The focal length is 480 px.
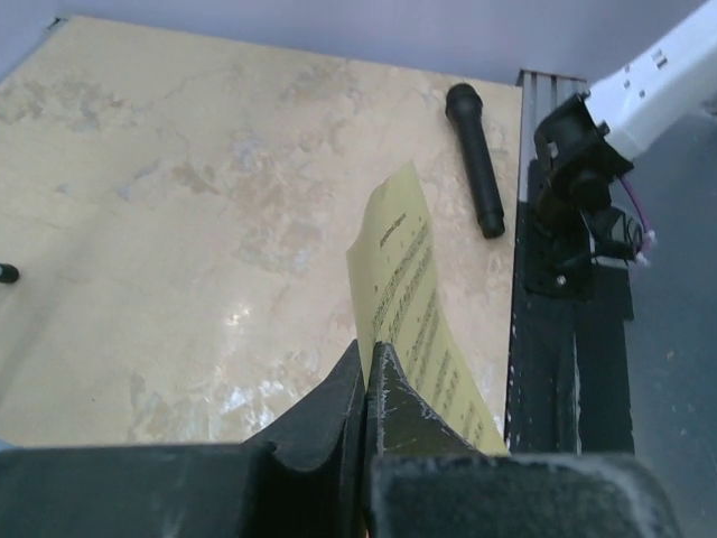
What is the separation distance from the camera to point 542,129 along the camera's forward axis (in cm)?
45.7

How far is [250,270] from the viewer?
515 millimetres

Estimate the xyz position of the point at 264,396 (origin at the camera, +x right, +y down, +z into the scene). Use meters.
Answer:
(-0.083, 0.114, 0.439)

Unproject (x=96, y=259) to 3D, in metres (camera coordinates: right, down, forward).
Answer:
(-0.271, -0.010, 0.523)

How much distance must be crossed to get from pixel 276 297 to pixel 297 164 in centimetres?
19.1

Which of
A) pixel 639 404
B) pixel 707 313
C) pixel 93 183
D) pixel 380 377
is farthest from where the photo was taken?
pixel 93 183

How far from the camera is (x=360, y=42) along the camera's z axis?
2.375 feet

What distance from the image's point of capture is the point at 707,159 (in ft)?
1.983

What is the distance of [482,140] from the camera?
58.2 cm

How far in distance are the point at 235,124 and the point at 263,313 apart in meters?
0.288

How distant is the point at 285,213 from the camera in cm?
55.9

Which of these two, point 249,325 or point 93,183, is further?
point 93,183

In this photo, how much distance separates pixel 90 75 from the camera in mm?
700

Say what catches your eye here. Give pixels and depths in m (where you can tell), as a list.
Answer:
- sheet (409, 279)
- microphone (474, 157): 0.570 m

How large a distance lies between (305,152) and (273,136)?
5.1 centimetres

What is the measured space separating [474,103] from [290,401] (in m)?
0.429

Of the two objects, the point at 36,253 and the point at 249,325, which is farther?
the point at 36,253

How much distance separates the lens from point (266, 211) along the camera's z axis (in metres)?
0.561
